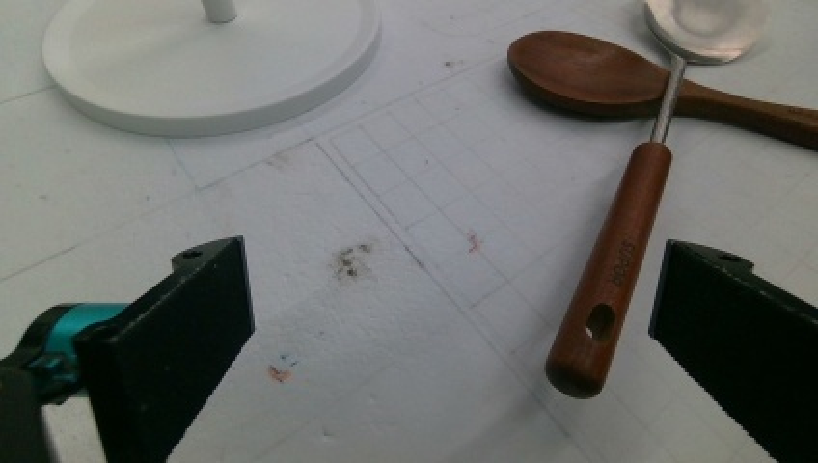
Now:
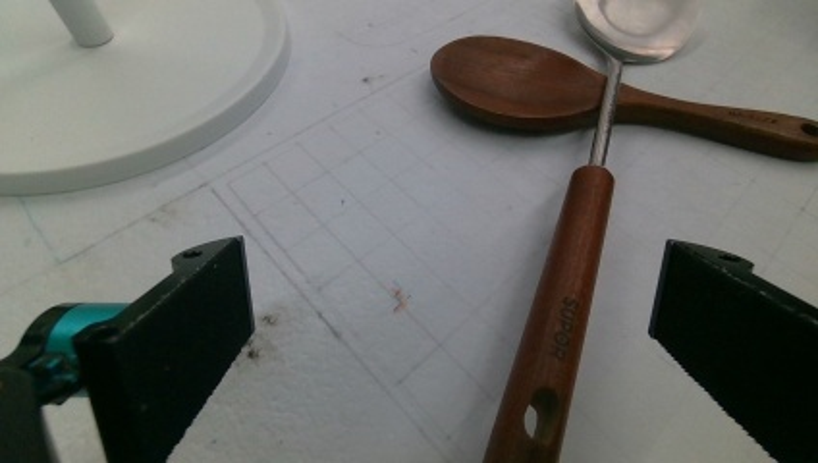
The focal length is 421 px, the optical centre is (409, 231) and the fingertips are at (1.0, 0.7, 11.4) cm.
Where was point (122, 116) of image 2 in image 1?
[245, 79]
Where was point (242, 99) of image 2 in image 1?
[342, 72]
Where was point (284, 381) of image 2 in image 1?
[377, 294]
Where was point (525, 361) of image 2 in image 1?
[587, 285]
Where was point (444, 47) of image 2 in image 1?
[520, 39]
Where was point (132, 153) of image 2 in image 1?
[254, 108]
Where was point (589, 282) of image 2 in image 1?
[645, 233]
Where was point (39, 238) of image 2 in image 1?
[182, 170]
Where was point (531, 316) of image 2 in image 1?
[592, 255]
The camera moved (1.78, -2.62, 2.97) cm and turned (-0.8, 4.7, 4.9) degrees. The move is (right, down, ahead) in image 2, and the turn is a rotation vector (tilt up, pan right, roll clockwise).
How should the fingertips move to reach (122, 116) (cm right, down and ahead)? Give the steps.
Same point in image 1: (245, 79)
Lens distortion: small
Corrected for the turn = (245, 79) rotated by (0.8, -4.7, -4.9) degrees = (189, 83)
Shift in x = 189 - 122 = 67 px
Pixels from centre = 189 - 409 = -220 px
Depth = (focal length × move right - pixels from centre × move ahead) / shift = (421 × 1.78 - (-220) × 2.97) / 67 = (749.38 - (-653.4)) / 67 = 1402.78 / 67 = 20.9 cm
Right of the camera ≈ -14.4 cm
Down from the camera ≈ -5.8 cm
Offset = (right, down, depth) - fingertips = (-14.4, -5.8, 20.9) - (1.0, 0.7, 11.4) = (-15.4, -6.5, 9.5) cm
Would the fingertips close on that exact spot? no
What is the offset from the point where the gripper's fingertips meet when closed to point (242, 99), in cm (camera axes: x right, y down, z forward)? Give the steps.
Same point in image 1: (342, 72)
Lens distortion: small
Corrected for the turn = (342, 72) rotated by (0.8, -4.7, -4.9) degrees = (292, 70)
Shift in x = 292 - 242 = 50 px
Pixels from centre = 292 - 409 = -117 px
Depth = (focal length × move right - pixels from centre × move ahead) / shift = (421 × 1.78 - (-117) × 2.97) / 50 = (749.38 - (-347.49)) / 50 = 1096.87 / 50 = 21.9 cm
Right of the camera = (x - centre x) × depth / focal length = (242 - 409) × 21.9 / 421 = -8.7 cm
Down from the camera = (y - centre y) × depth / focal length = (99 - 231) × 21.9 / 421 = -6.9 cm
Offset = (right, down, depth) - fingertips = (-8.7, -6.9, 21.9) - (1.0, 0.7, 11.4) = (-9.7, -7.6, 10.5) cm
Would the fingertips close on that exact spot? no
